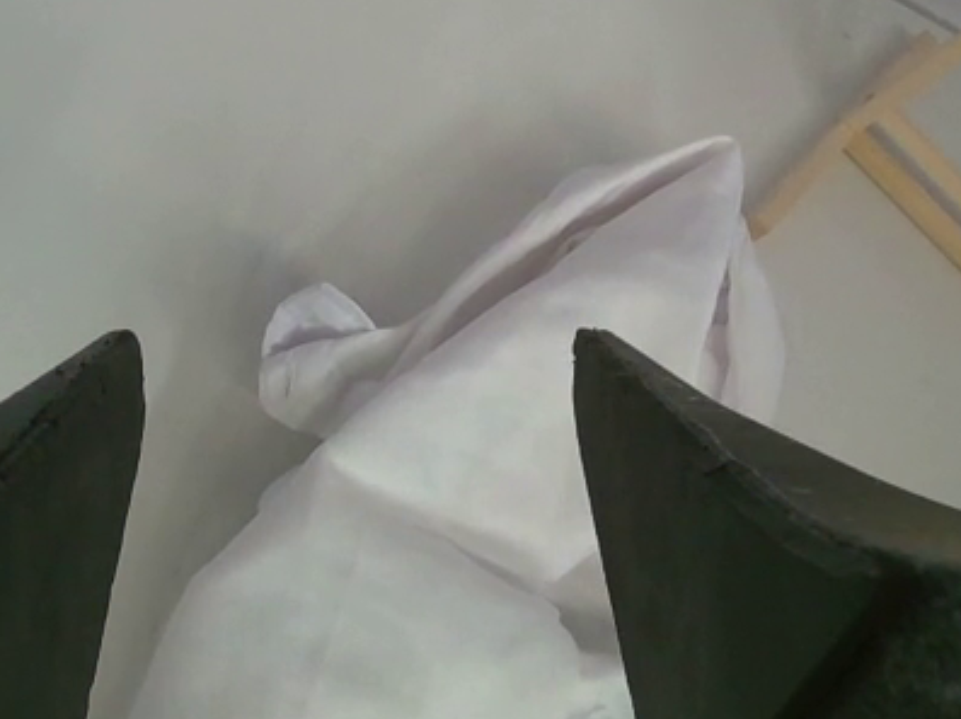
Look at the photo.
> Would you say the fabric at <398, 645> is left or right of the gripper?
right
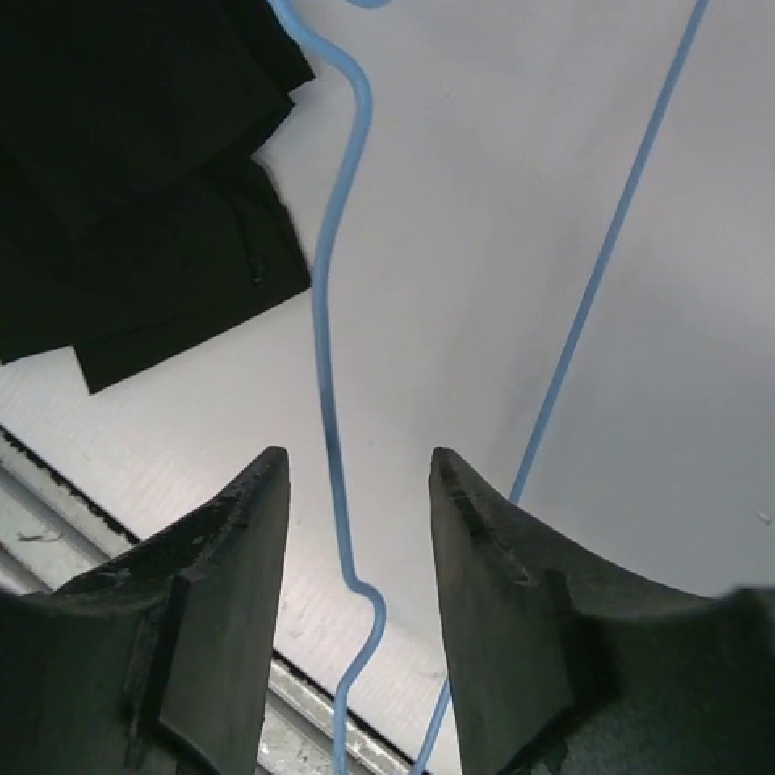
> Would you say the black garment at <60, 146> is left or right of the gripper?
left
